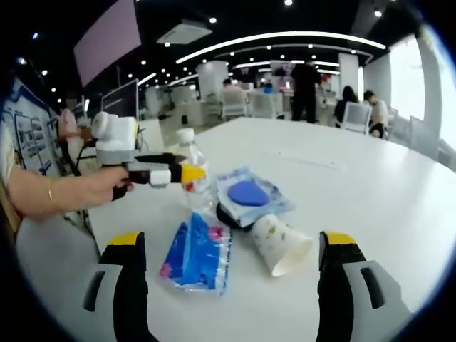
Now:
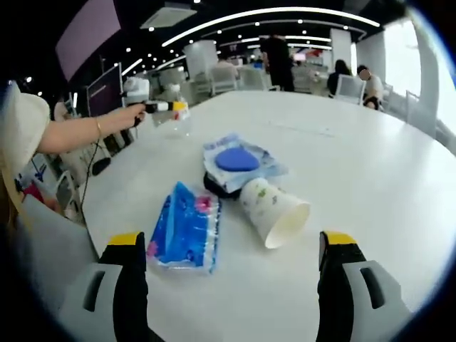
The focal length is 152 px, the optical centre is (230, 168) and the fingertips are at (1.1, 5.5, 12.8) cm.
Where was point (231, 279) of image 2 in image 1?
[240, 301]
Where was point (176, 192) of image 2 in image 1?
[192, 222]
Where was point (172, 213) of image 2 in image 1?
[188, 242]
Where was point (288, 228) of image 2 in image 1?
[293, 259]
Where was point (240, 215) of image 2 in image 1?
[250, 246]
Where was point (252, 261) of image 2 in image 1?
[260, 287]
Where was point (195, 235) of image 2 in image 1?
[208, 261]
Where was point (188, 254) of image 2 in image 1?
[201, 278]
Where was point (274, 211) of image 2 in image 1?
[282, 246]
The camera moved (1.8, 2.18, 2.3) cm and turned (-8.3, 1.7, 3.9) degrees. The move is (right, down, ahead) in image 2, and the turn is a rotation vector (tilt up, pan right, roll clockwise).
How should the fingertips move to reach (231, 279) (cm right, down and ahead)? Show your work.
In image 1: (240, 301)
Lens distortion: too large to triangulate
Depth ≈ 14.6 cm
Right of the camera ≈ 0.1 cm
Down from the camera ≈ 13.4 cm
From the fingertips = (right, down, depth) - fingertips = (0.1, 13.4, 14.6) - (1.1, 5.5, 12.8) = (-1.0, 7.9, 1.8) cm
If I closed now, would that point be between the fingertips? no
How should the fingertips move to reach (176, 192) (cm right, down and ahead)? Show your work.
In image 1: (192, 222)
Lens distortion: small
Without the rotation = (192, 222) rotated by (8.3, -1.7, -3.9) degrees = (192, 201)
Parallax in x = 192 - 176 = 16 px
Pixels from centre = 192 - 230 = -38 px
Depth = (focal length * move right - pixels from centre * move ahead) / parallax = (152 * 1.8 - (-38) * 2.3) / 16 = (273.6 - (-87.4)) / 16 = 361 / 16 = 22.6 cm
Right of the camera ≈ -8.6 cm
Down from the camera ≈ 3.9 cm
From the fingertips = (right, down, depth) - fingertips = (-8.6, 3.9, 22.6) - (1.1, 5.5, 12.8) = (-9.7, -1.6, 9.8) cm
If I closed now, would that point be between the fingertips? no
